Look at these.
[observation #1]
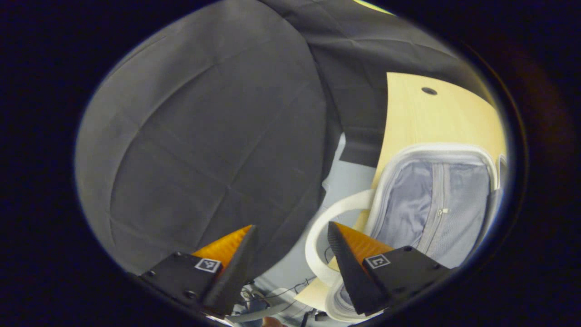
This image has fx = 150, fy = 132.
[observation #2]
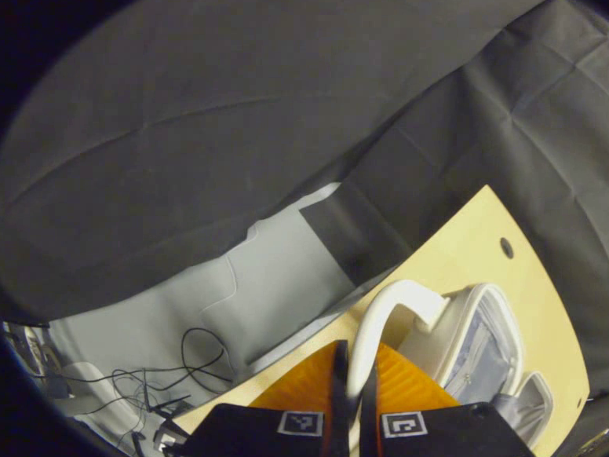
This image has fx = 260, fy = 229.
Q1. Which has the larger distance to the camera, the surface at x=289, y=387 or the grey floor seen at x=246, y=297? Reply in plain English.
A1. The grey floor seen at x=246, y=297 is more distant.

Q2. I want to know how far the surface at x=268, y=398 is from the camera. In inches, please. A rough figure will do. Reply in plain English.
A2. About 3 inches from the camera.

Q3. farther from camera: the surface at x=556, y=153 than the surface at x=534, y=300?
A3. yep

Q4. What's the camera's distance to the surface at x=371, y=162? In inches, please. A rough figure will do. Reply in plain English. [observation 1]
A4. Roughly 46 inches from the viewpoint.

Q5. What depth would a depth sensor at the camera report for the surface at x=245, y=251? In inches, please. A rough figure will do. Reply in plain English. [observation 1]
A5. It's 4 inches away.

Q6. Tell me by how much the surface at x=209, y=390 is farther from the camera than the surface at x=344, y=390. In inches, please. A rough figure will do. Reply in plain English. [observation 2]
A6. Estimated 30 inches.

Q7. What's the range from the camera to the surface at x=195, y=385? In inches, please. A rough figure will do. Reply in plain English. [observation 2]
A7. About 33 inches from the camera.

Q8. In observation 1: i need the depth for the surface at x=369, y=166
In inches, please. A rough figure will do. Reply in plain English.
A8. About 46 inches from the camera.

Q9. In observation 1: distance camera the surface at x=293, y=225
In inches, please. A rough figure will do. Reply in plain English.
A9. I'd estimate 38 inches.

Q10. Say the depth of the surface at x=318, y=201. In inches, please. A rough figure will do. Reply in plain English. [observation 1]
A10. Close to 45 inches.

